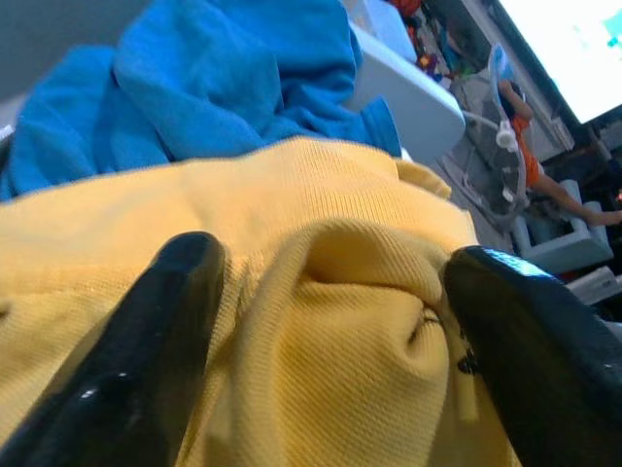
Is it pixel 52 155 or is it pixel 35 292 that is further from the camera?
pixel 52 155

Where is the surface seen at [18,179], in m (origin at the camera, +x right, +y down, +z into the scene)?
(-0.113, -0.021, 0.149)

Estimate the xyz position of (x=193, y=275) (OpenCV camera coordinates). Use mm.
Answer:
(-23, 8, 74)

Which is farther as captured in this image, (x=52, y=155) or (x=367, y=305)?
(x=52, y=155)

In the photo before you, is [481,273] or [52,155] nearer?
[481,273]

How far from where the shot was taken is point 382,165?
169mm

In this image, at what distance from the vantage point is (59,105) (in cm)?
16.6

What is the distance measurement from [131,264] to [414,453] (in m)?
0.080

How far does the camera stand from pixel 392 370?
2.98 inches

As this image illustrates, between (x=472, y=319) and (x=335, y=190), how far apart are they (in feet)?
0.180

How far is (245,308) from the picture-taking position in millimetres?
84

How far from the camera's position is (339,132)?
216mm

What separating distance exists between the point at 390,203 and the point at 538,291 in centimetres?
5.5

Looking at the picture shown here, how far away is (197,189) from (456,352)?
0.302 ft

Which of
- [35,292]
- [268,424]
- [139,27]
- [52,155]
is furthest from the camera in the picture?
[139,27]

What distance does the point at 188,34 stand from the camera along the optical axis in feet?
0.615

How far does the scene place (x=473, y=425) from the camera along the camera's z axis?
8.1cm

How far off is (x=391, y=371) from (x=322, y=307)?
19 millimetres

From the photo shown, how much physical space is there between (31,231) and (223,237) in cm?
5.6

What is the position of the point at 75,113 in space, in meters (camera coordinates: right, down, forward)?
(-0.102, -0.051, 0.167)

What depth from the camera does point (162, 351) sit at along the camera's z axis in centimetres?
6.1

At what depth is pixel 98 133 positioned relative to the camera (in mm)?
163

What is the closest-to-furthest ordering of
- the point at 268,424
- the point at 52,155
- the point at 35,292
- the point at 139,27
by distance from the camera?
the point at 268,424 → the point at 35,292 → the point at 52,155 → the point at 139,27
